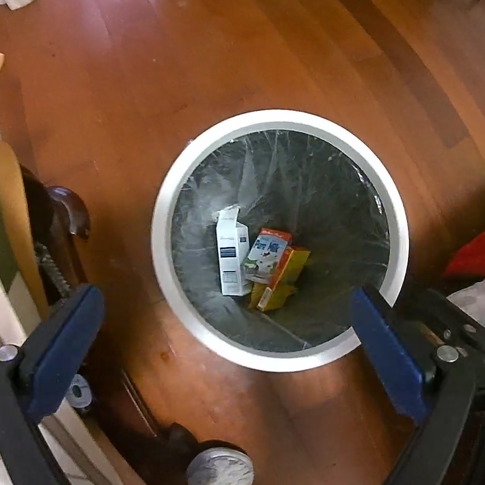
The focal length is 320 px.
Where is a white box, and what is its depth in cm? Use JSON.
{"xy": [231, 258], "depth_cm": 46.7}
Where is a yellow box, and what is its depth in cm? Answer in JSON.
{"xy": [282, 274], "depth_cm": 42.3}
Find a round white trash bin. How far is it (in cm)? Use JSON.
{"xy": [397, 216], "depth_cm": 28.9}
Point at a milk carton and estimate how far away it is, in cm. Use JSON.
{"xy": [266, 253], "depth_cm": 46.1}
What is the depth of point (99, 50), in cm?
63.8
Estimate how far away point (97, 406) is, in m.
0.413
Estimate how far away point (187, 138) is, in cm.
59.2
